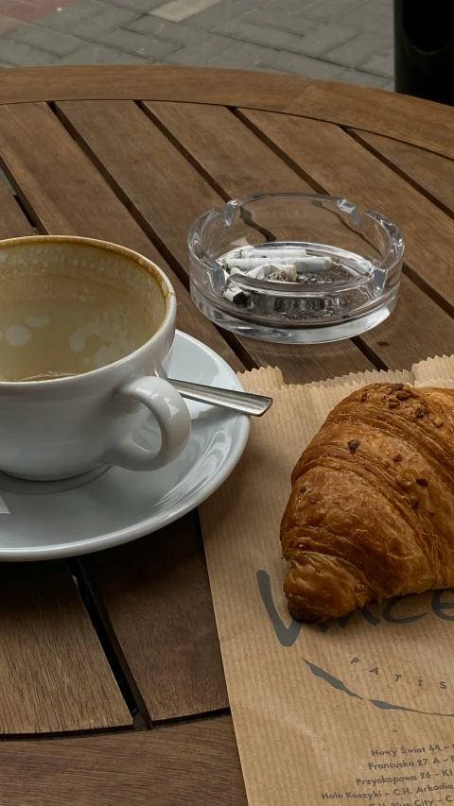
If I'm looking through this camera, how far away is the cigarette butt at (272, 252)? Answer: 0.724m
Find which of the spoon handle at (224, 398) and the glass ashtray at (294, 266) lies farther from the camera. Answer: The glass ashtray
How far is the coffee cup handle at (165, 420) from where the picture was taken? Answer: 0.541m
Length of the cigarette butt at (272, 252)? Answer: 0.033m
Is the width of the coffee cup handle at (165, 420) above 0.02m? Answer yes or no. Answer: Yes
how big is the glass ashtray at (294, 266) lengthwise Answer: 0.103m
